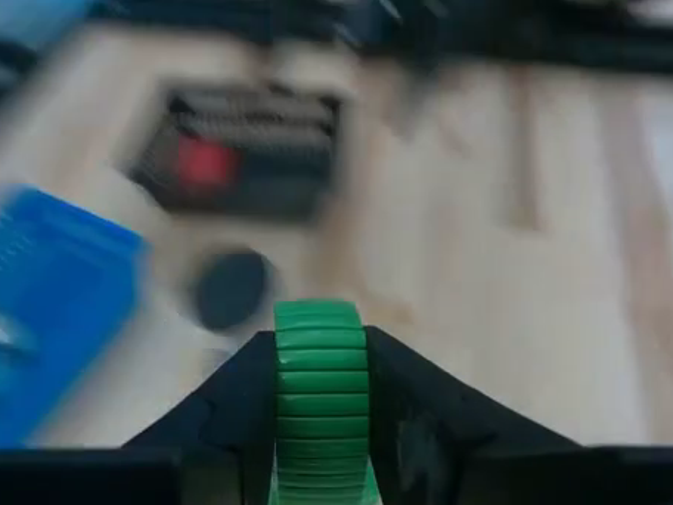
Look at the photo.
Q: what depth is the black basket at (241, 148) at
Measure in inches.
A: 16.1 inches.
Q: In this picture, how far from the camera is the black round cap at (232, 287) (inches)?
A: 8.6 inches.
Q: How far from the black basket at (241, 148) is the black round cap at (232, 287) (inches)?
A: 8.7 inches.
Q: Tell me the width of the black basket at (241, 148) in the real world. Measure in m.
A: 0.152 meters.
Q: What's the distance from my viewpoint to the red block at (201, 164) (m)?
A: 0.388 meters.
